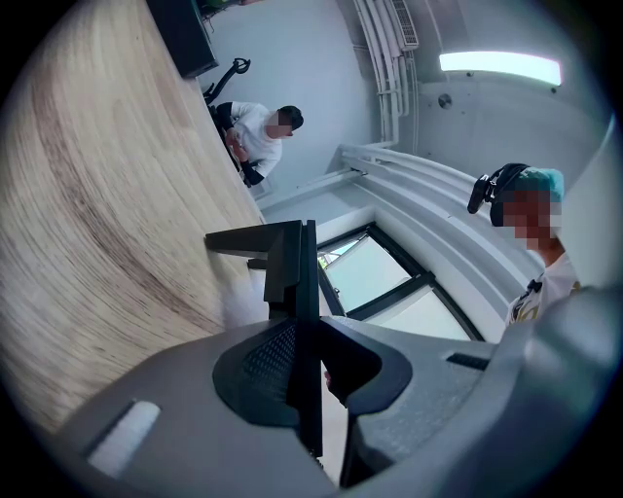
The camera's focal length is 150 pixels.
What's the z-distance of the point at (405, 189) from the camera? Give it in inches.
49.0 inches.
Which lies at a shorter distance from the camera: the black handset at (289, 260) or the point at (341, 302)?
The black handset at (289, 260).
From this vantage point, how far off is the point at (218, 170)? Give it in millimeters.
220 millimeters.
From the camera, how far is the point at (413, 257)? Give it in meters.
1.263 meters.
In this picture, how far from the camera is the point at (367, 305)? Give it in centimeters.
106.6 centimeters.
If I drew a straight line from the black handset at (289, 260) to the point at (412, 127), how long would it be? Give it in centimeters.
280.6 centimeters.
